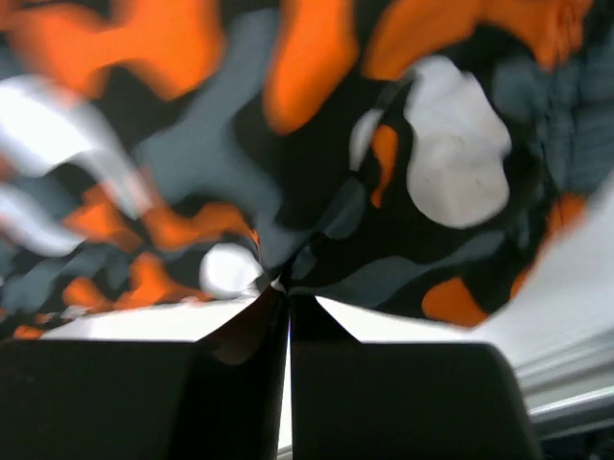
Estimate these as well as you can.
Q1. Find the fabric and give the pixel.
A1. (x=317, y=144)

